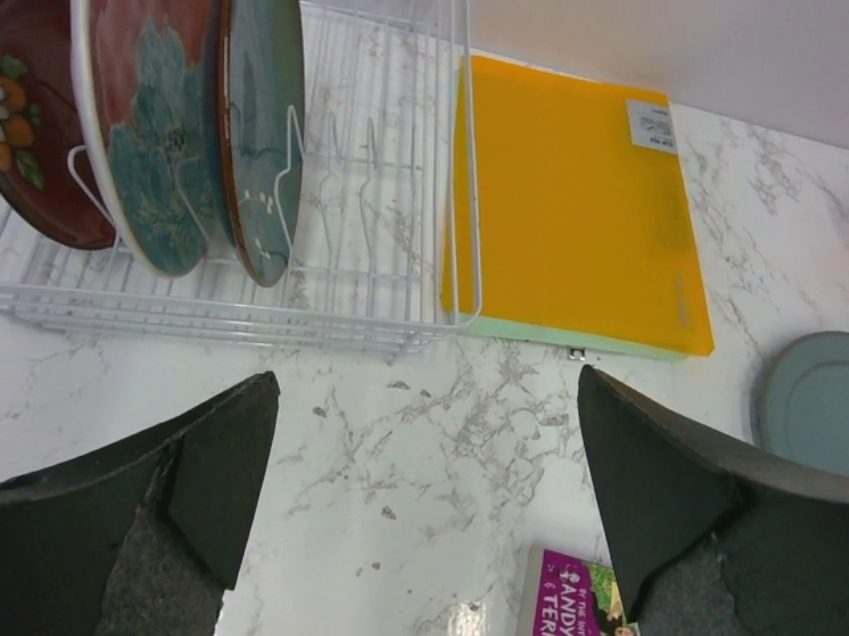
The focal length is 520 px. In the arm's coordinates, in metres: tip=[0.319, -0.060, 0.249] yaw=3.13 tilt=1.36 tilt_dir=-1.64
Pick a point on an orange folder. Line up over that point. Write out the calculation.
Orange folder: pixel (569, 198)
Where the gripper would land: (351, 499)
Offset right in the picture ≈ 0.184 m
Offset up in the picture ≈ 0.271 m
Picture right, in the arm's axes = (cos(yaw), sin(yaw)) = (cos(3.13), sin(3.13)) = (-1.000, 0.012)
Picture up, in the arm's axes = (-sin(yaw), cos(yaw)) = (-0.012, -1.000)
Move = offset right × picture right + offset up × picture up = 0.184 × (-1.000, 0.012) + 0.271 × (-0.012, -1.000) = (-0.187, -0.269) m
Target = tip + move = (0.319, -0.060) + (-0.187, -0.269) = (0.132, -0.329) m
Length of the move = √((-0.187)² + (-0.269)²) = 0.328 m
Lined up already (within 0.02 m)? 0.328 ≥ 0.02, so no
